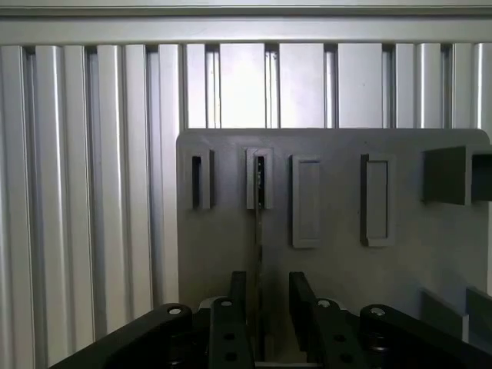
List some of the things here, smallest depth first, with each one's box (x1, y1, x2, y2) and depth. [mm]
- thin metal strip: [0, 16, 492, 45]; 198 mm
- thin metal strip: [35, 46, 74, 365]; 199 mm
- thin metal strip: [0, 46, 35, 369]; 199 mm
- thin metal strip: [125, 45, 152, 318]; 199 mm
- thin metal strip: [156, 45, 183, 302]; 200 mm
- thin metal strip: [64, 46, 95, 351]; 200 mm
- thin metal strip: [220, 43, 266, 128]; 201 mm
- thin metal strip: [184, 44, 207, 128]; 201 mm
- thin metal strip: [279, 43, 325, 128]; 202 mm
- thin metal strip: [337, 44, 383, 128]; 202 mm
- thin metal strip: [97, 45, 132, 333]; 203 mm
- thin metal strip: [205, 45, 221, 128]; 203 mm
- thin metal strip: [416, 44, 443, 128]; 204 mm
- thin metal strip: [395, 44, 416, 128]; 204 mm
- thin metal strip: [265, 45, 279, 128]; 205 mm
- thin metal strip: [147, 48, 165, 307]; 205 mm
- thin metal strip: [324, 45, 338, 128]; 205 mm
- thin metal strip: [451, 44, 474, 128]; 205 mm

